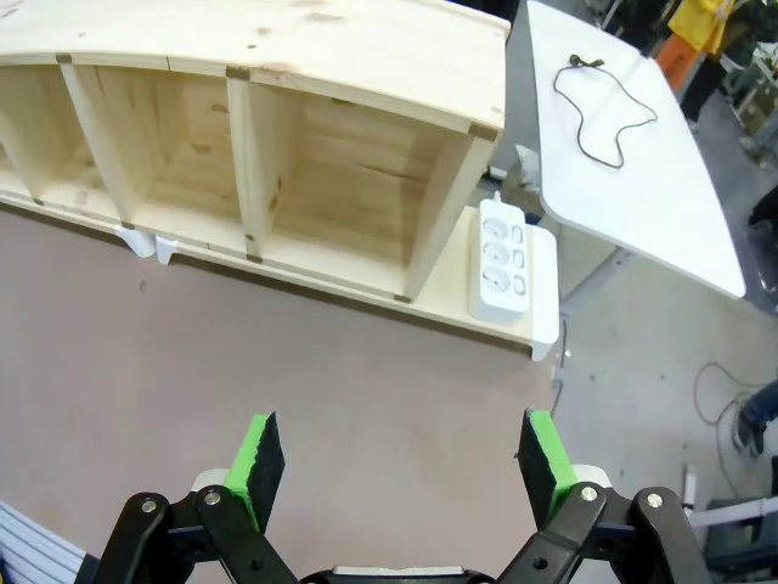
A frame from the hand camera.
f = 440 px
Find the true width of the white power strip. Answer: 7.8 cm wide.
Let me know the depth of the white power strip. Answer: Around 58.7 cm.
